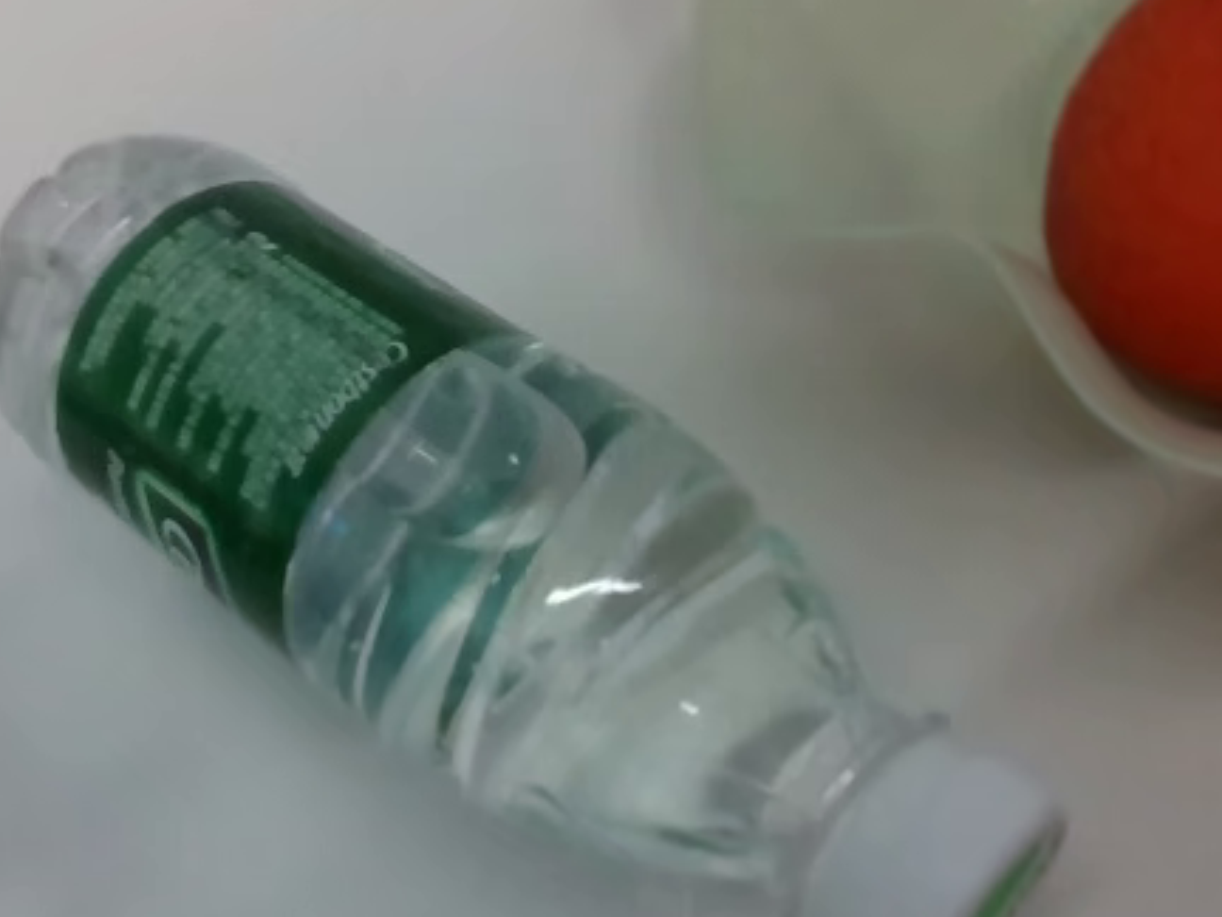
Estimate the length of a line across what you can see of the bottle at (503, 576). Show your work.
Physical size ≈ 5.6 cm
Edges: (391, 740), (628, 395)
Size in pixels = √((628 − 391)² + (740 − 395)²) = 419 px
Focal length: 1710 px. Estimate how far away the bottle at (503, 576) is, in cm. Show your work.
Depth = focal length × physical size ÷ size in pixels = 1710 × 5.6 ÷ 419 = 22.9 cm
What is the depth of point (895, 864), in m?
0.197
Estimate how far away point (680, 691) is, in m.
0.211
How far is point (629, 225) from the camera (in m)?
0.314
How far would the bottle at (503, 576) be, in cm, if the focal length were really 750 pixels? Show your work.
Depth = focal length × physical size ÷ size in pixels = 750 × 5.6 ÷ 419 = 10.0 cm
